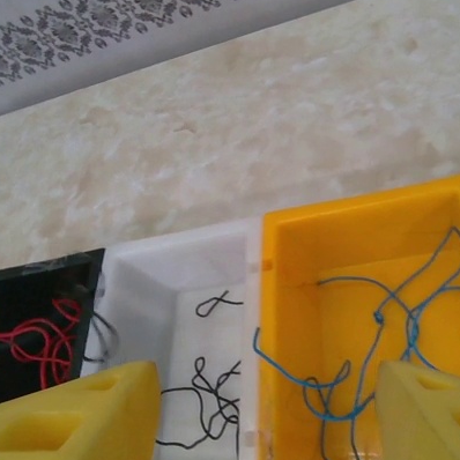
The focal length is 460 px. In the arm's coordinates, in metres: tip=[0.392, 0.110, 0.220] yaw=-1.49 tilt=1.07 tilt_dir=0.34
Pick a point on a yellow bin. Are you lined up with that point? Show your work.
Yellow bin: at (380, 200)
Spot straight below the gripper: (421, 451)
Offset right in the image ≈ 0.012 m (measured in the arm's xy plane; from this camera angle, the point appears left of the landing spot)
Offset up in the image ≈ 0.117 m
Image right, in the arm's axes = (cos(yaw), sin(yaw)) = (cos(-1.49), sin(-1.49)) = (0.081, -0.997)
Image up, in the arm's axes = (-sin(yaw), cos(yaw)) = (0.997, 0.081)
Move = offset right · image right + offset up · image up = 0.012 · (0.081, -0.997) + 0.117 · (0.997, 0.081) = (0.118, -0.002) m
New position = tip + move = (0.392, 0.110) + (0.118, -0.002) = (0.510, 0.108) m
Length of the move = √(0.118² + (-0.002)²) = 0.118 m
Lined up (within 0.02 m)? 0.118 ≥ 0.02, so no
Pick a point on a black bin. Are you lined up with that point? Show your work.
Black bin: at (46, 268)
Spot straight below the gripper: (421, 451)
Offset right in the image ≈ -0.235 m
Offset up in the image ≈ 0.123 m
Image right, in the arm's axes = (cos(yaw), sin(yaw)) = (cos(-1.49), sin(-1.49)) = (0.081, -0.997)
Image up, in the arm's axes = (-sin(yaw), cos(yaw)) = (0.997, 0.081)
Move = offset right · image right + offset up · image up = -0.235 · (0.081, -0.997) + 0.123 · (0.997, 0.081) = (0.104, 0.244) m
New position = tip + move = (0.392, 0.110) + (0.104, 0.244) = (0.496, 0.354) m
Length of the move = √(0.104² + 0.244²) = 0.265 m
Lined up (within 0.02 m)? 0.265 ≥ 0.02, so no
